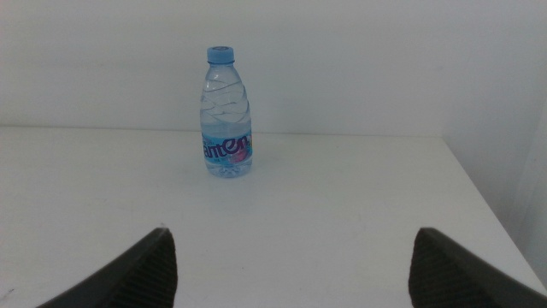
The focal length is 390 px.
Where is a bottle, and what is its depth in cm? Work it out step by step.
Position in the image: (225, 115)
Opposite edges: (218, 46), (230, 177)
Size in pixels = sqrt((230 - 218)**2 + (177 - 46)**2) = 132 px
Real size ~ 16.8 cm
Distance from the camera = focal length * real size / size in pixels = 390 * 16.8 / 132 = 49.6 cm
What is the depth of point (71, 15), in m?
0.588
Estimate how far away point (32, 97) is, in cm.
66.2
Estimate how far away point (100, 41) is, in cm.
60.4
